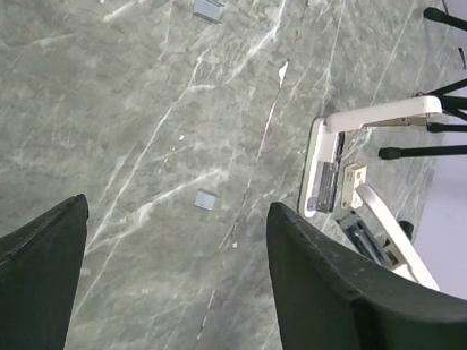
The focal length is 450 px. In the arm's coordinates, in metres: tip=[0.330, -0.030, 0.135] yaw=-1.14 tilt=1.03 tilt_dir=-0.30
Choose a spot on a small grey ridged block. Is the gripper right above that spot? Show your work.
Small grey ridged block: at (207, 8)
Spot straight below the gripper: (9, 157)
Gap right in the picture ≈ 0.149 m
Gap up in the picture ≈ 0.090 m
Picture right, in the arm's axes = (cos(yaw), sin(yaw)) = (cos(-1.14), sin(-1.14)) = (0.418, -0.909)
Picture up, in the arm's axes = (-sin(yaw), cos(yaw)) = (0.909, 0.418)
Move = gap right × picture right + gap up × picture up = 0.149 × (0.418, -0.909) + 0.090 × (0.909, 0.418) = (0.144, -0.098) m
New position = tip + move = (0.330, -0.030) + (0.144, -0.098) = (0.474, -0.128) m
Length of the move = √(0.144² + (-0.098)²) = 0.174 m
Lined up (within 0.02 m)? 0.174 ≥ 0.02, so no
